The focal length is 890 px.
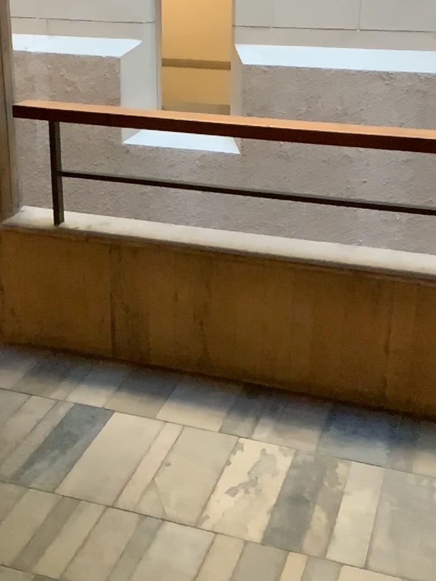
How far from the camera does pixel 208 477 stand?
105 inches

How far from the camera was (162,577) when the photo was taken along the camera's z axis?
2280 mm

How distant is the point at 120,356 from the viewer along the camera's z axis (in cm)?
329

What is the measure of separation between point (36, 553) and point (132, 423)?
2.16ft

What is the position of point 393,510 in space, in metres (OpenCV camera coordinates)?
(0.48, 0.61, 2.55)

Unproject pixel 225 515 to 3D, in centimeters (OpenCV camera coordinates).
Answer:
(2, 62, 251)

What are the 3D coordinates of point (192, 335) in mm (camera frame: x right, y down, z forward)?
(-94, 157, 3173)

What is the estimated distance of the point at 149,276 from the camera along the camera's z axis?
3139 mm

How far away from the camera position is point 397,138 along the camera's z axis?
278 cm

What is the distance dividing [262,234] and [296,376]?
501 mm

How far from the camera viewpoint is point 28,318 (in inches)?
132

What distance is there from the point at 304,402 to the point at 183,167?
0.91m

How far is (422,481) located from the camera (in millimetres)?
2672

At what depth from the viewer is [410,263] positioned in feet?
9.31

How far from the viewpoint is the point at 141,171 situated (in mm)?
3134
